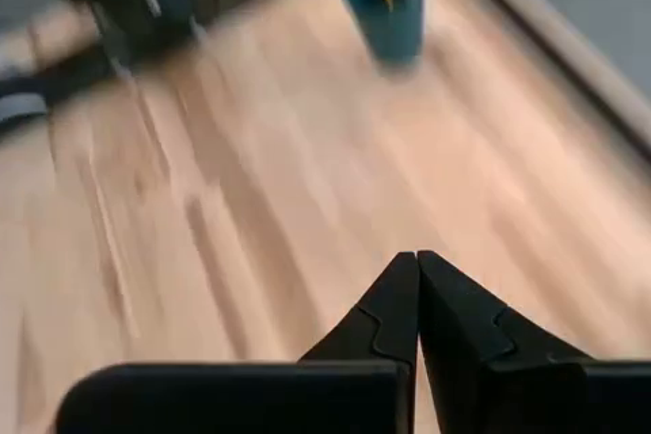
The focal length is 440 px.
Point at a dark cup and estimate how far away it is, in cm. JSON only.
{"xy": [391, 27], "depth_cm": 41.0}
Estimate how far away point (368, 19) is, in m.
0.406
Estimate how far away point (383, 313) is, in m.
0.072
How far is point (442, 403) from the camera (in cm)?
8.0
